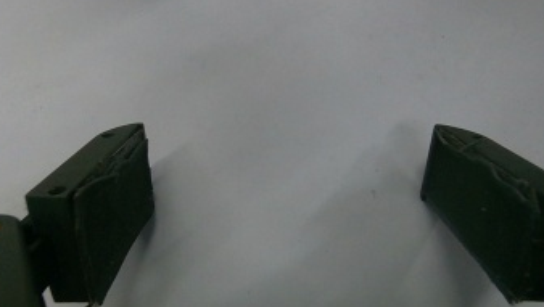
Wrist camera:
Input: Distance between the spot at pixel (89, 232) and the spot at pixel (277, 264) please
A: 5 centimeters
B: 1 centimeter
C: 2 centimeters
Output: A
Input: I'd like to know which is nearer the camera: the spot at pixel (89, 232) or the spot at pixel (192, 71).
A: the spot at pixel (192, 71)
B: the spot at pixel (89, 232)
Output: B
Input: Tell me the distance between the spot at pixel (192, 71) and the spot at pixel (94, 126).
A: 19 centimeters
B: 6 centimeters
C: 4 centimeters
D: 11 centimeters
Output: C
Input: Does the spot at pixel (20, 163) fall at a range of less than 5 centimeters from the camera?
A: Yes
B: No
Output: B
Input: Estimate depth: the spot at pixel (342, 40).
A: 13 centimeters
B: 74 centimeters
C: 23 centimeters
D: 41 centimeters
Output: A
